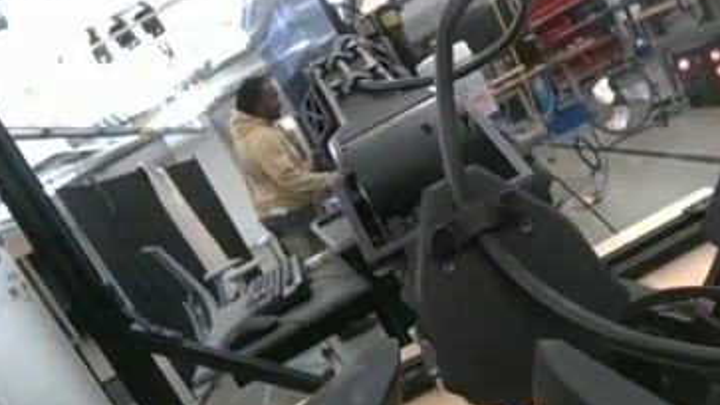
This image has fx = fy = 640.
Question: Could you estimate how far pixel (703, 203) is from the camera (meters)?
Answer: 0.79 m.

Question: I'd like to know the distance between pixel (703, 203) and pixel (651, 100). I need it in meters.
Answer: 4.19 m.

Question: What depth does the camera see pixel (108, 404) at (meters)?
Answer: 4.29 m.

